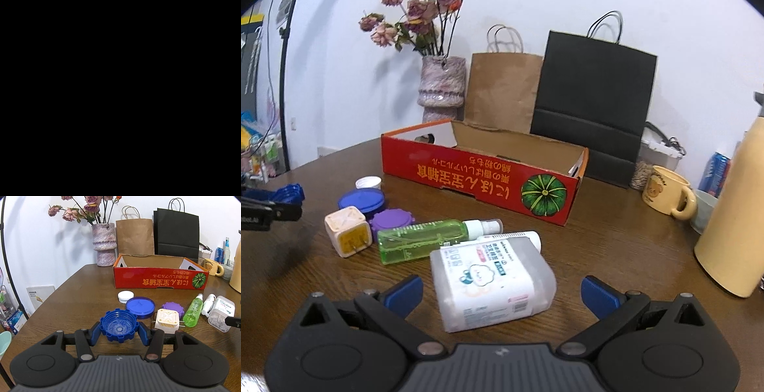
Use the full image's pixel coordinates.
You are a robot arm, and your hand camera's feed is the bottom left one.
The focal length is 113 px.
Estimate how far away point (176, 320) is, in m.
0.175
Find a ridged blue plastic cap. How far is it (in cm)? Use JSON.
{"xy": [119, 328], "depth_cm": 14.9}
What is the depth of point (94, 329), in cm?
11.9
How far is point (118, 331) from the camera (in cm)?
14.5
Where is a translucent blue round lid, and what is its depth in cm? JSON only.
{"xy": [140, 306], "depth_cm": 24.6}
